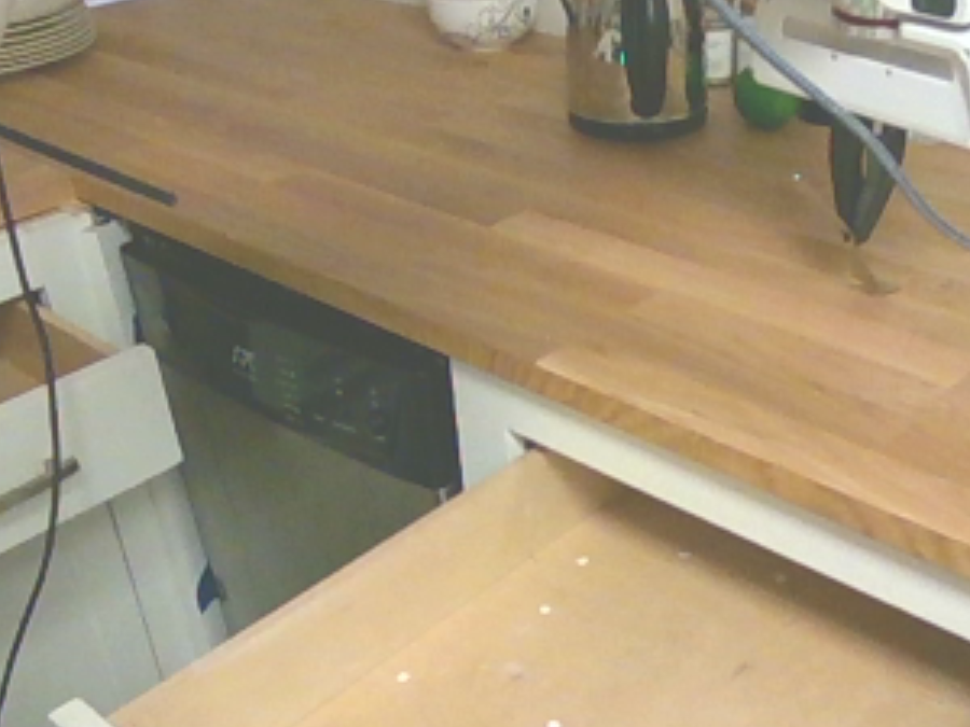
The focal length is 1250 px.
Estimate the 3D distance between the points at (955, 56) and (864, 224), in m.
0.15
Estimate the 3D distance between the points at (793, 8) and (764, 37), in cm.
3.5
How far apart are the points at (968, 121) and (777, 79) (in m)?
0.16
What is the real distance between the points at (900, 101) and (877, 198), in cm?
8.1
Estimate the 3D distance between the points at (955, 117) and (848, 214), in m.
0.12
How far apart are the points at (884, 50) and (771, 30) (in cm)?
9.5
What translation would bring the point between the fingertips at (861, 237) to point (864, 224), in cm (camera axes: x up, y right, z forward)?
0.6, -0.2, -2.2
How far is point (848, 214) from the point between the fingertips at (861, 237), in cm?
2.3
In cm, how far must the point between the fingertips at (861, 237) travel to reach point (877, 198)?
3.9
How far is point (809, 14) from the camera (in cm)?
84.2
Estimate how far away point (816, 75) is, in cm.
85.8
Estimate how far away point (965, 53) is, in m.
0.76
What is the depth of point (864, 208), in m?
0.88
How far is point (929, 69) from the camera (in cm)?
79.3
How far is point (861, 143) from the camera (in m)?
0.86
